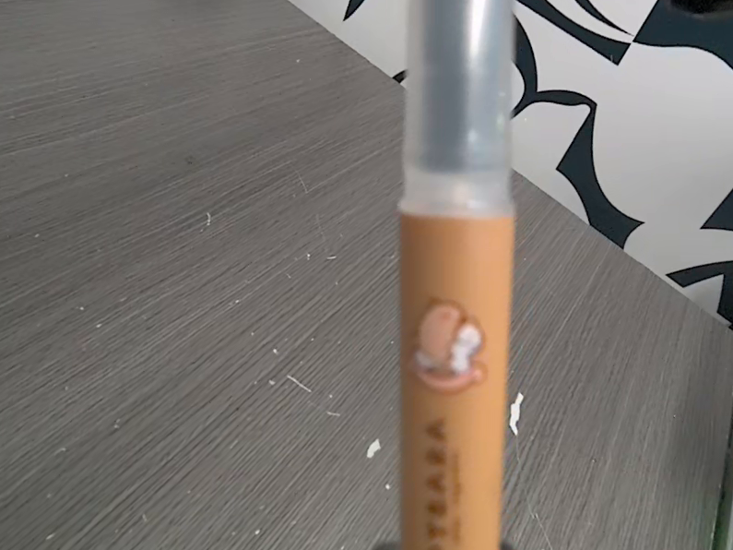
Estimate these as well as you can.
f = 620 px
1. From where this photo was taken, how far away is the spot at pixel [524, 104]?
688 millimetres.
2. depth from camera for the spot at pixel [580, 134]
663 millimetres.
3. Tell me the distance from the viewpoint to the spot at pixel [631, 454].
429 millimetres.
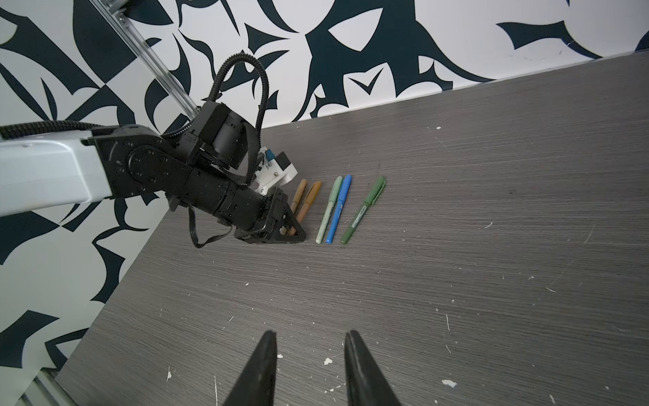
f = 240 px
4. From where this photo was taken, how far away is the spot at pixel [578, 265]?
273 millimetres.
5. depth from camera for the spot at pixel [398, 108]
548 millimetres.
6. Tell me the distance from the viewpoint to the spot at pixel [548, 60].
469 millimetres.
